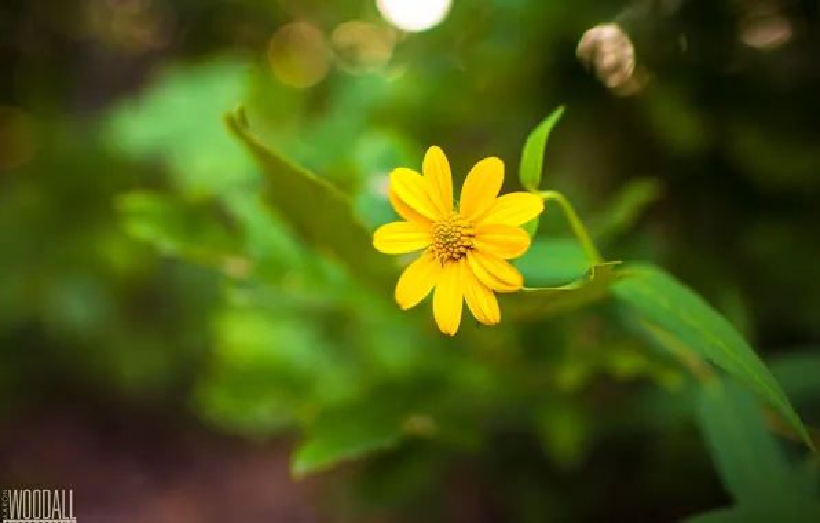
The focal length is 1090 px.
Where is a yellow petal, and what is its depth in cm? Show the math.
Location: (449, 299)
Edges: (447, 333), (450, 262)
Size in pixels = √((450 - 447)² + (333 - 262)²) = 71 px
Real size ≈ 1.8 cm
Depth = focal length × real size / size in pixels = 1090 × 1.8 / 71 = 27.6 cm
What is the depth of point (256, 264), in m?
0.434
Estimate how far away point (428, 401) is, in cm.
42.5
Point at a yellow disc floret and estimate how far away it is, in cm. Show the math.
Location: (451, 237)
Edges: (438, 258), (464, 219)
Size in pixels = √((464 - 438)² + (258 - 219)²) = 47 px
Real size ≈ 1.2 cm
Depth = focal length × real size / size in pixels = 1090 × 1.2 / 47 = 27.8 cm
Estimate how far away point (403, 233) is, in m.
0.283
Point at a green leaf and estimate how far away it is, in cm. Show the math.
Location: (703, 333)
Edges: (629, 271), (813, 446)
Size in pixels = √((813 - 629)² + (446 - 271)²) = 254 px
Real size ≈ 7.1 cm
Depth = focal length × real size / size in pixels = 1090 × 7.1 / 254 = 30.5 cm
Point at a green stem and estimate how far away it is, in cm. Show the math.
Location: (575, 225)
Edges: (551, 191), (600, 262)
Size in pixels = √((600 - 551)² + (262 - 191)²) = 86 px
Real size ≈ 2.5 cm
Depth = focal length × real size / size in pixels = 1090 × 2.5 / 86 = 31.7 cm
